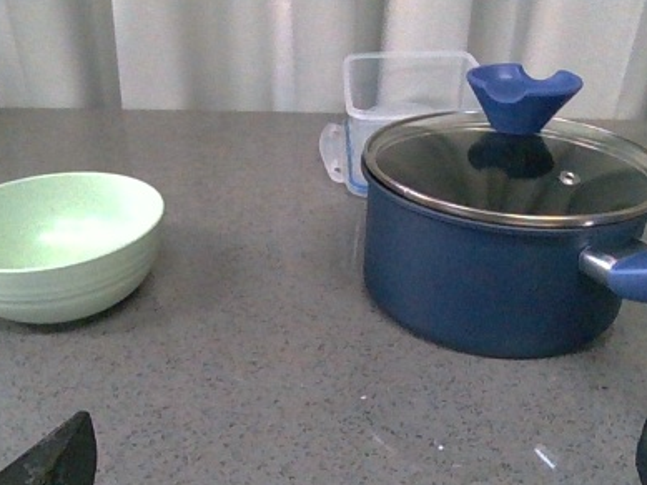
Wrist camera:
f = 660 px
Operator: fingertips to the green bowl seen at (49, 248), forward component along the gripper's axis only? Use a full sentence.
Robot: Counting only the direction the gripper points, the green bowl is ahead of the jaw tips by 32.8 centimeters.
Operator: Does the green bowl lie left or right of the jaws? Use a full sentence.
Robot: The side of the gripper that the green bowl is on is the left.
